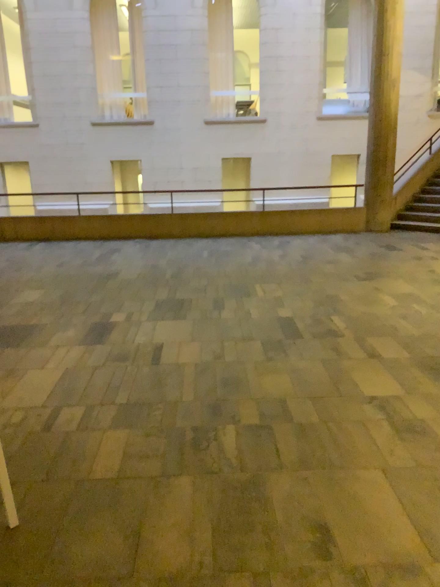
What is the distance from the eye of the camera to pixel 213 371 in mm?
3588

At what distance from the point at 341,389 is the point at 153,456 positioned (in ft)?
4.46

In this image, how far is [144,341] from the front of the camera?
412 cm

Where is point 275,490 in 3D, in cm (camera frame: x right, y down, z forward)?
(26, 95, 230)

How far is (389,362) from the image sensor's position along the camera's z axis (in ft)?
12.0

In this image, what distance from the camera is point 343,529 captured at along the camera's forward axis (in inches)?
80.4

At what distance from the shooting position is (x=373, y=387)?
129 inches

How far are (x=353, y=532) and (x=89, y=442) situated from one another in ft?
4.73

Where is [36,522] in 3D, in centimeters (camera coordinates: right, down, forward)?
(-79, 102, 211)

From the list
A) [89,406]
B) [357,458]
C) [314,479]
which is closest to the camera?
[314,479]

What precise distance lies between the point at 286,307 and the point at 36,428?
2.72 metres

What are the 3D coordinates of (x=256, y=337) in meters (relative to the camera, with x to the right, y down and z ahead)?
(0.32, 0.43, 4.20)

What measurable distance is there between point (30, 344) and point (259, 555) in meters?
2.86

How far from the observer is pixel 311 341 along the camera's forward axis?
4070mm

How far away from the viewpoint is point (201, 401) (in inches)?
124

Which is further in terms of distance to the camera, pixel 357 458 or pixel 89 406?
pixel 89 406

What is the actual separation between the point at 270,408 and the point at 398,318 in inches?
79.3

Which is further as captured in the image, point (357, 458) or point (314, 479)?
point (357, 458)

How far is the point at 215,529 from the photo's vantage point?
2.06 meters

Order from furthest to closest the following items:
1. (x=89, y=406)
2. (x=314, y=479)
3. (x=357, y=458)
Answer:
(x=89, y=406), (x=357, y=458), (x=314, y=479)

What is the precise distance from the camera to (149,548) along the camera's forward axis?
1971 mm

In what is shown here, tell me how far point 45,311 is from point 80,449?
8.02 feet
